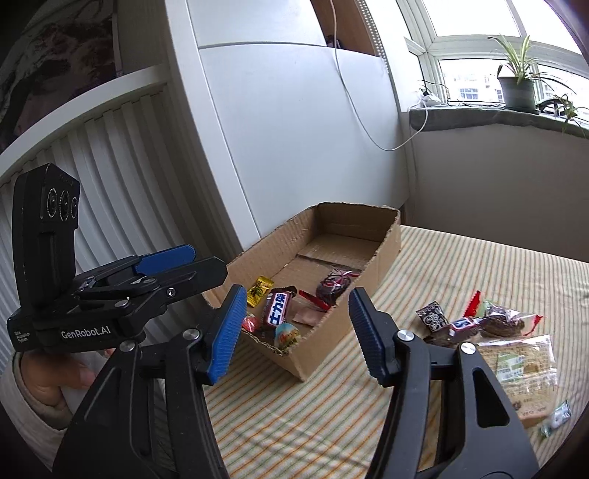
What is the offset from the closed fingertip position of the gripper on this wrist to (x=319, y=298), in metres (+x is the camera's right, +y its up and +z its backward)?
(0.026, -0.039, -0.124)

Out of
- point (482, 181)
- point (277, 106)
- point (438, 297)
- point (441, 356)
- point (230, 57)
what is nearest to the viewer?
point (441, 356)

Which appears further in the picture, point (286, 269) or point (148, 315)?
point (286, 269)

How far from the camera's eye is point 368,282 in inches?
9.21

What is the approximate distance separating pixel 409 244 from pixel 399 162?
45.0 cm

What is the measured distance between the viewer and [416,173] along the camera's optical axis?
692 mm

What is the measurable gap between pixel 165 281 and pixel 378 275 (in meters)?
0.23

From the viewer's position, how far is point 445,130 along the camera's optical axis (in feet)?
1.75

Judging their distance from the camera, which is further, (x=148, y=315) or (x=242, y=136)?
(x=242, y=136)

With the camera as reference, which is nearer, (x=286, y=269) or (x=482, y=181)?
(x=286, y=269)

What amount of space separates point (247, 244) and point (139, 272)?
0.632ft

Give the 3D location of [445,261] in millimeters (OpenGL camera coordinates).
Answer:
(210, -40, -267)

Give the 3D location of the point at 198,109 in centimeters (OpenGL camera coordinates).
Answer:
(-13.0, 16.6, -25.2)

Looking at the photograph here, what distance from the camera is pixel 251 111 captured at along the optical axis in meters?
0.31

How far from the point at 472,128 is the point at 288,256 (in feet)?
2.10

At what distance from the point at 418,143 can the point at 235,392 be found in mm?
792

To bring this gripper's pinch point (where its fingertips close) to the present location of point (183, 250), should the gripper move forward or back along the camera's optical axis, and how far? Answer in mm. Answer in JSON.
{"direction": "forward", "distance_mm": 66}

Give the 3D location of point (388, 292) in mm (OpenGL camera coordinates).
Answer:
(116, -74, -260)

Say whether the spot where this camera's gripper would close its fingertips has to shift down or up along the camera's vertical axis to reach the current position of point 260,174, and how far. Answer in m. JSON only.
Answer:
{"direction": "up", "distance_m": 0.129}

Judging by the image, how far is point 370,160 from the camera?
0.55 metres

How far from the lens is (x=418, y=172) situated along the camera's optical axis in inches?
26.80

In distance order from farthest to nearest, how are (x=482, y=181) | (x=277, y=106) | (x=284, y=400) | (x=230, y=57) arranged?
1. (x=482, y=181)
2. (x=277, y=106)
3. (x=230, y=57)
4. (x=284, y=400)

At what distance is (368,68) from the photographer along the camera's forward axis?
1.603 feet

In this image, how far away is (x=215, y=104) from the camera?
271 mm

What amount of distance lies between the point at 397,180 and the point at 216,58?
62.0cm

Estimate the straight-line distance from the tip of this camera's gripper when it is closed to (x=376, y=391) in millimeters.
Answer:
127

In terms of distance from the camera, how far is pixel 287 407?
163mm
